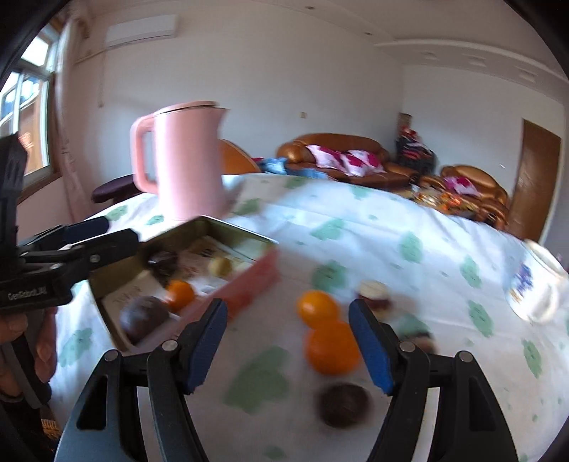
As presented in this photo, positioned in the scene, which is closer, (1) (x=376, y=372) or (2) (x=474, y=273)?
(1) (x=376, y=372)

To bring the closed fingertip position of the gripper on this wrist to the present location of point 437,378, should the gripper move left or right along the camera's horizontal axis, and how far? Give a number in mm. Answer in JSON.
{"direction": "right", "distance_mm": 57}

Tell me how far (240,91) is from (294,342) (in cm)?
270.0

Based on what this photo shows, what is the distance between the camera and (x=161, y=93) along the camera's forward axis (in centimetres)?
160.9

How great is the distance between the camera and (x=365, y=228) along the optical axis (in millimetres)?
361

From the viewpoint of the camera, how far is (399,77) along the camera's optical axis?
3029mm

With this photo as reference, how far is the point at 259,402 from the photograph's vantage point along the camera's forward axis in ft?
0.433

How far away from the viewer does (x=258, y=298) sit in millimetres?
232

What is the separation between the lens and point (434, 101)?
9.070ft

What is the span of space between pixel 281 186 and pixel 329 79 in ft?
10.289

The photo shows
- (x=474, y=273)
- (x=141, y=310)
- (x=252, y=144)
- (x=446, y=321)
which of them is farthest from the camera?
(x=252, y=144)

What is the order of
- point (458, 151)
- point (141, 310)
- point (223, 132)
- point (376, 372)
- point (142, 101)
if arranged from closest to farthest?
point (376, 372) < point (141, 310) < point (142, 101) < point (223, 132) < point (458, 151)

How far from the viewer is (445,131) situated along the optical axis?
2.824m

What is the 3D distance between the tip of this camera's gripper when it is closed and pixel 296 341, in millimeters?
76

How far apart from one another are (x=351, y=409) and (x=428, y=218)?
34.0cm

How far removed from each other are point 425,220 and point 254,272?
1.006ft

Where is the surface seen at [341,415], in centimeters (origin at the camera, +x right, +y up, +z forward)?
(3.5, -10.8, 10.4)

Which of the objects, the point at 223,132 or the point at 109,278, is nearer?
the point at 109,278

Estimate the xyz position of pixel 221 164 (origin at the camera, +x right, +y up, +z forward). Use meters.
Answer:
(-0.126, 0.153, 0.383)

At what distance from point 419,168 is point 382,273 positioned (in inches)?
151.02

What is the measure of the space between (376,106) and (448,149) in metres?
1.556

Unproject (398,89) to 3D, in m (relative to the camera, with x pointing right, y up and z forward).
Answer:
(2.245, 3.139, 3.156)

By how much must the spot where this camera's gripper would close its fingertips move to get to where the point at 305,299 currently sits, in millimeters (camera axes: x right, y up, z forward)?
(16, -14, 67)

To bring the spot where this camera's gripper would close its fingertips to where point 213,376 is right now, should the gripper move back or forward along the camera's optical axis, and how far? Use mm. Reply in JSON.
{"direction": "forward", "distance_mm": 19}

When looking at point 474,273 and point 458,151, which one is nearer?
point 474,273

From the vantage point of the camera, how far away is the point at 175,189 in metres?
0.348

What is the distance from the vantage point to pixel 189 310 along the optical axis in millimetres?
155
